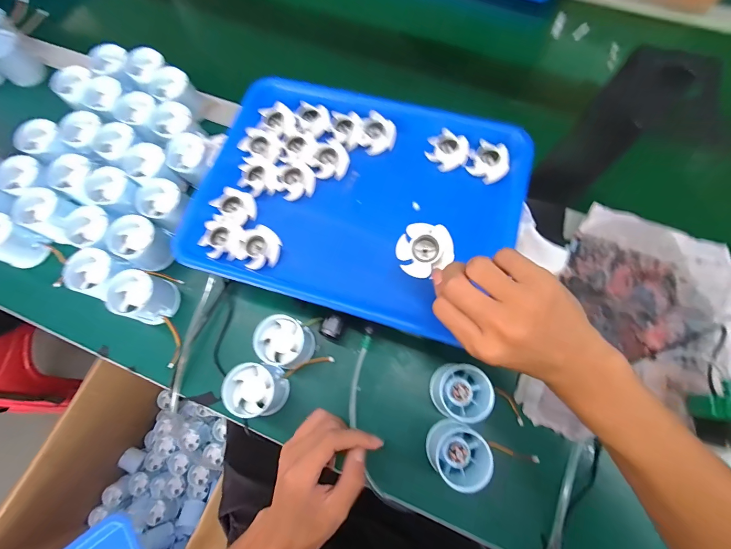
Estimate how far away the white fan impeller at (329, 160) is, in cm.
37.7
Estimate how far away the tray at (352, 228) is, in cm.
37.2
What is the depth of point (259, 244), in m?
0.34
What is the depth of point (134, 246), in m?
0.38
